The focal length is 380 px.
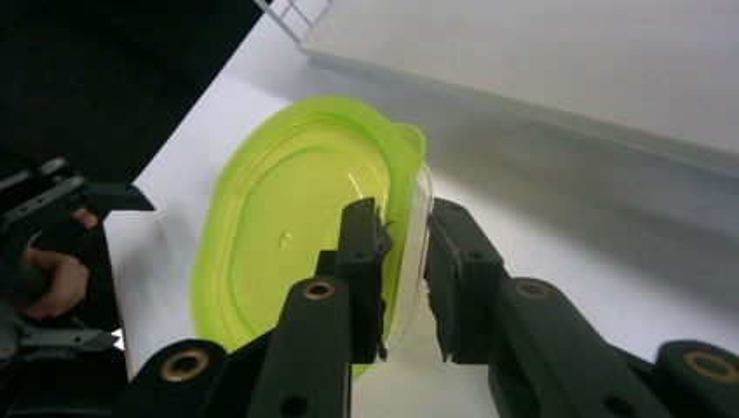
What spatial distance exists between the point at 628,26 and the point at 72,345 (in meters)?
0.315

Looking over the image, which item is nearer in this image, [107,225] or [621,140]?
[621,140]

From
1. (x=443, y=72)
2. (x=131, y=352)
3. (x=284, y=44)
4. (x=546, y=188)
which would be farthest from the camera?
(x=284, y=44)

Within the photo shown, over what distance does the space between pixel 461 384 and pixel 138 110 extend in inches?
45.85

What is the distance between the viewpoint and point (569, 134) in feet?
0.505

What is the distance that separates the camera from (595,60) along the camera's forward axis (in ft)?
0.472

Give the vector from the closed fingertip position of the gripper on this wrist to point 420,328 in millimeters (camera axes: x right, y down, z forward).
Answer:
(13, 43, 44)

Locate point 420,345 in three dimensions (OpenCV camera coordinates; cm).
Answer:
(2.1, 5.6, 15.3)

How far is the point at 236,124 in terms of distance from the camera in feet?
1.091

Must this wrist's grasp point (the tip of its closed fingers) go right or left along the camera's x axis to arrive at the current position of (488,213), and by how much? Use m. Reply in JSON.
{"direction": "right", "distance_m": 0.042}

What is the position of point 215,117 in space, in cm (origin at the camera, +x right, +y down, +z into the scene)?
(-14.8, -8.8, 36.5)

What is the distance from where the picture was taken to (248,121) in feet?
1.053

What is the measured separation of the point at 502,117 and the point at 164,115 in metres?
1.131

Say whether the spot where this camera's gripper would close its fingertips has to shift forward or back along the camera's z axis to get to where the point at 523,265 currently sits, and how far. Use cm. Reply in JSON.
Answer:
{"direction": "forward", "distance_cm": 3.1}

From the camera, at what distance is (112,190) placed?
0.837 feet

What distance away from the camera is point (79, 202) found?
248 millimetres

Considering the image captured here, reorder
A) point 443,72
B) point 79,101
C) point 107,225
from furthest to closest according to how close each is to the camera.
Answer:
1. point 79,101
2. point 107,225
3. point 443,72

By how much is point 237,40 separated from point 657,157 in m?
1.189

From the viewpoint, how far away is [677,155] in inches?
4.83

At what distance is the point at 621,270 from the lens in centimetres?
12.4

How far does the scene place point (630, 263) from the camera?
4.87 inches

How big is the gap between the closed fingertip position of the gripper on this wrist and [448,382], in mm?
69

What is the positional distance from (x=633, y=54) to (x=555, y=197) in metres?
0.058

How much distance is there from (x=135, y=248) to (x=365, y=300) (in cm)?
34.4

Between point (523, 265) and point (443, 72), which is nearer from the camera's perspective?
point (523, 265)

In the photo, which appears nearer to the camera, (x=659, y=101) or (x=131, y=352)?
(x=659, y=101)

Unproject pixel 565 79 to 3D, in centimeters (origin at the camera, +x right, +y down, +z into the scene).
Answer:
(7.7, -5.1, 14.7)
